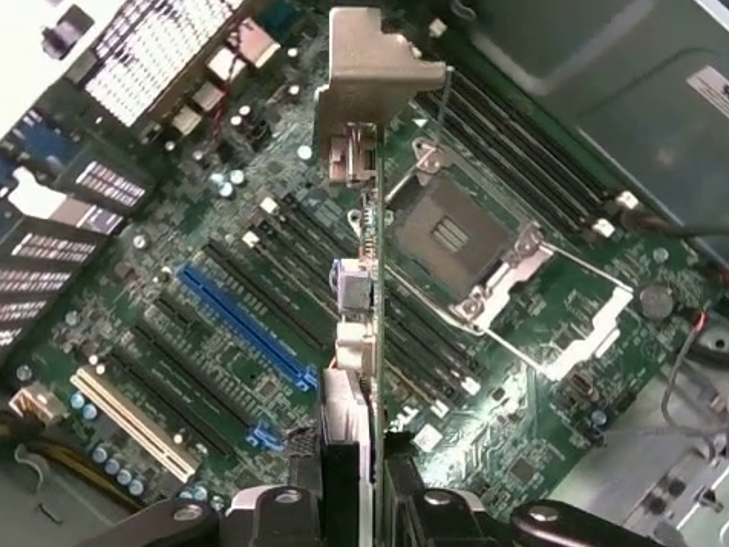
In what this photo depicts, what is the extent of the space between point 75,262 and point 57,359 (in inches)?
2.39

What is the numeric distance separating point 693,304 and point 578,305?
6.8 centimetres

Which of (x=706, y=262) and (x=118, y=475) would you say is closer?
(x=118, y=475)

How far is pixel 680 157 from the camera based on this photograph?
307 mm

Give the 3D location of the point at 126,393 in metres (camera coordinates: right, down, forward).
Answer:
(-0.135, 0.068, 0.332)

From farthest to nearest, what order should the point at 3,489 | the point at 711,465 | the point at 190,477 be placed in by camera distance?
1. the point at 190,477
2. the point at 711,465
3. the point at 3,489

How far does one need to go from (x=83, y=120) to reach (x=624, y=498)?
361 millimetres

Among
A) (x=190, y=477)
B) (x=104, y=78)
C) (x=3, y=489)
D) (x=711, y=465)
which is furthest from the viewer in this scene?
(x=190, y=477)

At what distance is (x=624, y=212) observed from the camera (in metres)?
0.340

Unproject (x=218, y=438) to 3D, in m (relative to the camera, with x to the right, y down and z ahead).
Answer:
(-0.082, 0.093, 0.333)

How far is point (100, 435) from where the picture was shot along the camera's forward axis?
12.94 inches

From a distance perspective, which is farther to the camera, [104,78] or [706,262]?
[706,262]

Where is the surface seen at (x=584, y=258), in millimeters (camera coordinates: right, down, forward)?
(125, -9, 356)

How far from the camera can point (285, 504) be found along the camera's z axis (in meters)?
0.105

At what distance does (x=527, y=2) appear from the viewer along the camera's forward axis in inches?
11.52

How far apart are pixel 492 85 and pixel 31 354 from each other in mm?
306

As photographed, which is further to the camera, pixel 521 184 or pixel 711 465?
pixel 521 184

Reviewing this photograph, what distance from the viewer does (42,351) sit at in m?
0.329

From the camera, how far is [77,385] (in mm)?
317

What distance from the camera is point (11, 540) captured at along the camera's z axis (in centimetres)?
24.2

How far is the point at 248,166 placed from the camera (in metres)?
0.341

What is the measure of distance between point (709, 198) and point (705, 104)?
7.0 cm

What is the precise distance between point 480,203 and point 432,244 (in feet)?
0.120
